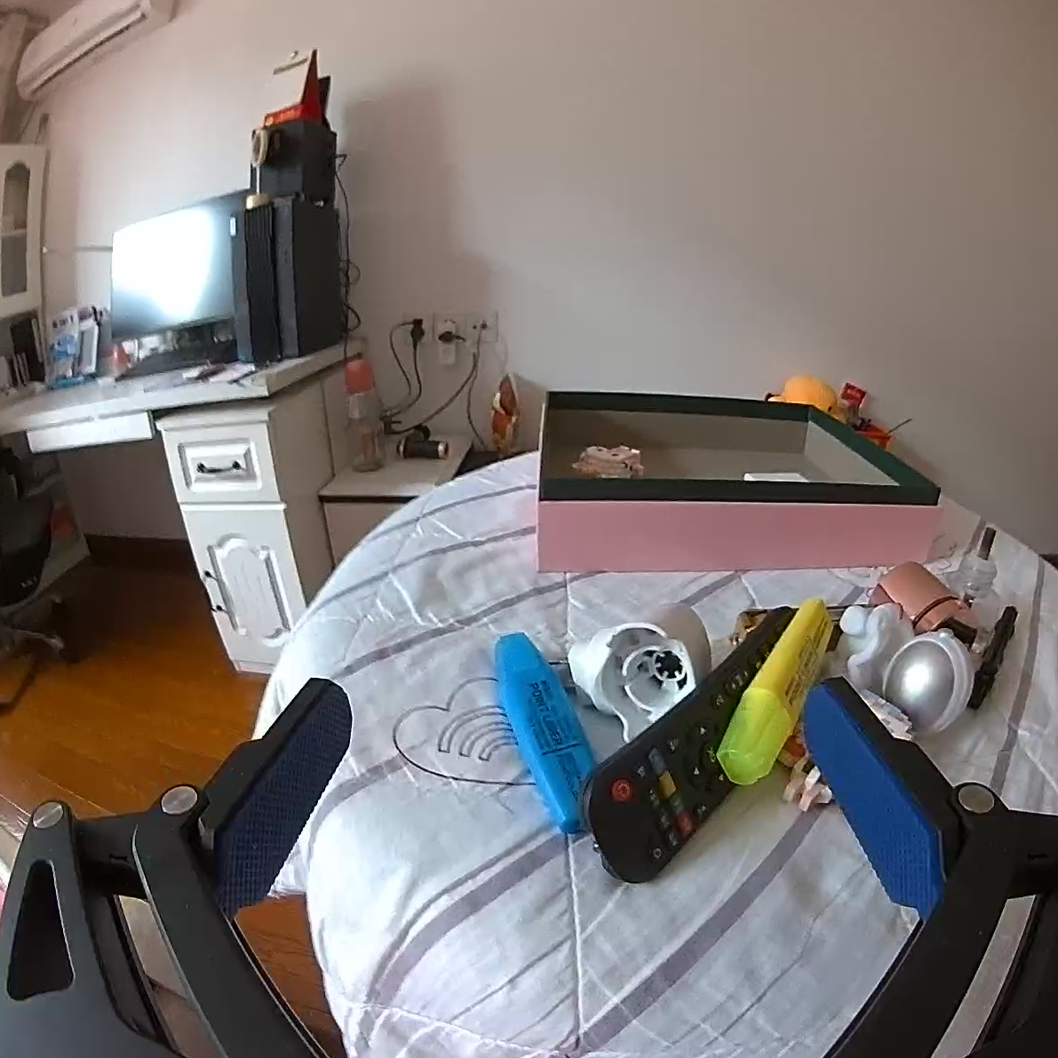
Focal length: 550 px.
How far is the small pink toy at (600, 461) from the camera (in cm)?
44.7
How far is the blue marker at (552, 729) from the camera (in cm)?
20.7
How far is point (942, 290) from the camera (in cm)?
128.9
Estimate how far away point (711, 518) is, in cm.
31.9
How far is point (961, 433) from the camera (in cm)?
147.5
